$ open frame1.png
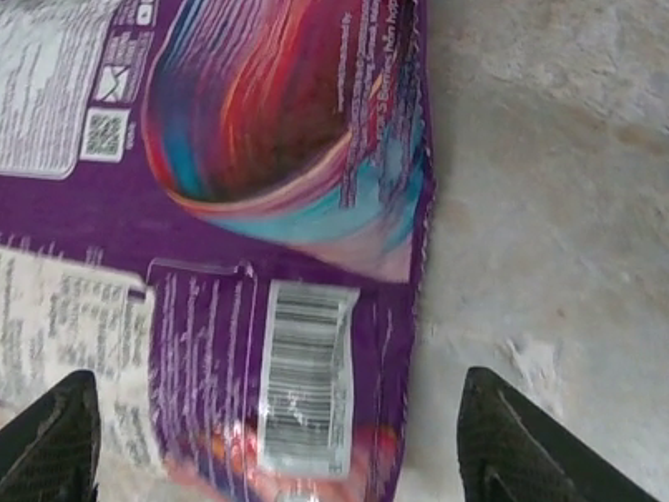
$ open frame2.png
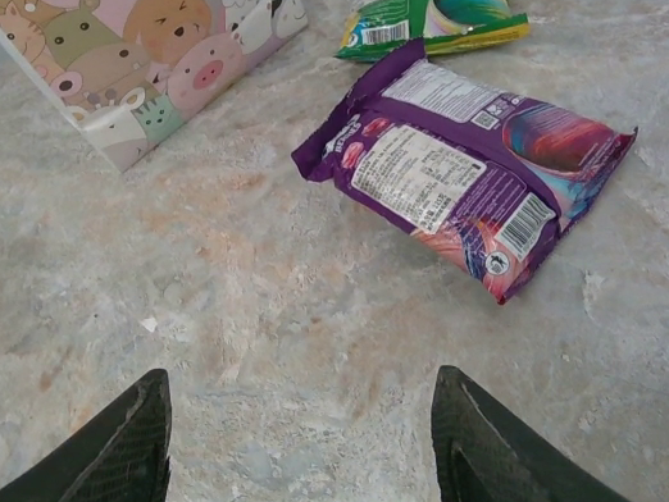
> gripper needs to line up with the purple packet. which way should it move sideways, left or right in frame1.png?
Left.
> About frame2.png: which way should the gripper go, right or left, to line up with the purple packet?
Right.
